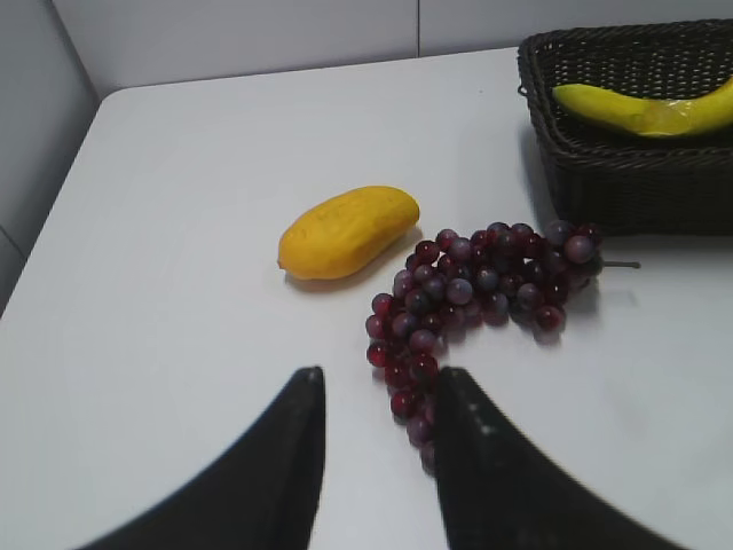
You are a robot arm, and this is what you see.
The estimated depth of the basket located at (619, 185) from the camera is 41.7 centimetres.
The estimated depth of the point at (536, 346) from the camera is 39.8 centimetres.
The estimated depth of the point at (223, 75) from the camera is 69.0 centimetres.
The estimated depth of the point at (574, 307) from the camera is 41.9 centimetres.
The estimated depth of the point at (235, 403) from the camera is 37.7 centimetres.
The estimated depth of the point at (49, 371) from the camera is 39.9 centimetres.
